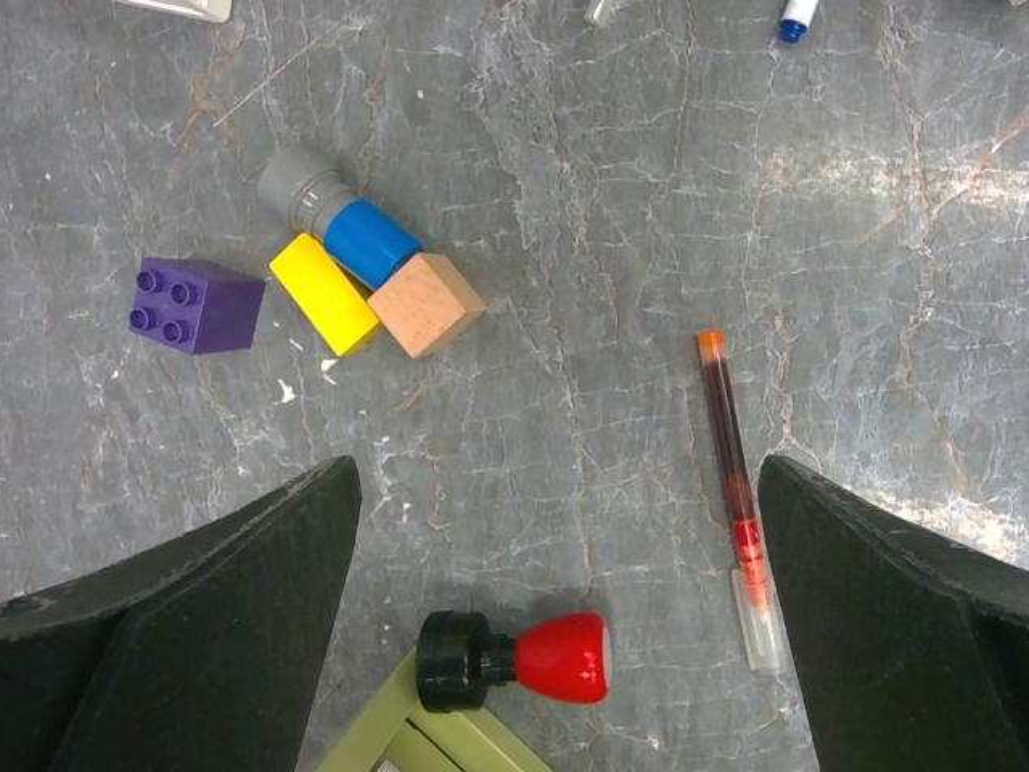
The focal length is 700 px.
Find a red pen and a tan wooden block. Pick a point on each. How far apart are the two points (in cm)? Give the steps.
Red pen: at (753, 579), depth ~ 27.9 cm
Tan wooden block: at (426, 304), depth ~ 26.7 cm
Gap in the image plane ~ 16.9 cm
Depth gap = 27.9 - 26.7 = 1.2 cm
Straight-line distance = sqrt(gap in the image plane**2 + depth gap**2) = sqrt(16.9**2 + 1.2**2) = 16.9 cm
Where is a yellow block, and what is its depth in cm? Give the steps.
Position in the image: (327, 293)
Opposite edges: (288, 244), (364, 340)
Apparent size = sqrt((364 - 288)**2 + (340 - 244)**2) = 122 px
Real size ~ 5.1 cm
Depth = focal length * real size / apparent size = 700 * 5.1 / 122 = 29.3 cm
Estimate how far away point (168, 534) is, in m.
0.340
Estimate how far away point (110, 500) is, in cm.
34.3
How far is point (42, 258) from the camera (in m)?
0.332
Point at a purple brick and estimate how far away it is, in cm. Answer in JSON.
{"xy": [193, 312], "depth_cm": 27.8}
